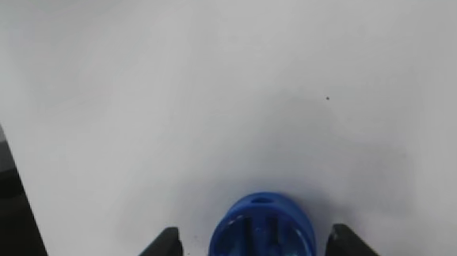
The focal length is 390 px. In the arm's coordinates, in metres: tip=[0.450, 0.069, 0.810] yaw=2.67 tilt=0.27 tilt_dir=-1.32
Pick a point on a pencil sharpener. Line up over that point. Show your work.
Pencil sharpener: pixel (263, 254)
Going straight down, the gripper lands at: (255, 226)
Offset right in the image ≈ 0.003 m
Offset up in the image ≈ -0.010 m
Image right, in the arm's axes = (cos(yaw), sin(yaw)) = (cos(2.67), sin(2.67)) = (-0.891, 0.454)
Image up, in the arm's axes = (-sin(yaw), cos(yaw)) = (-0.454, -0.891)
Move = offset right * image right + offset up * image up = 0.003 * (-0.891, 0.454) + (-0.010) * (-0.454, -0.891) = (0.002, 0.010) m
New position = tip + move = (0.450, 0.069) + (0.002, 0.010) = (0.452, 0.079) m
Distance to move = sqrt(0.002^2 + 0.010^2) = 0.010 m
Lined up before the move (within 0.02 m)? 0.010 < 0.02, so yes
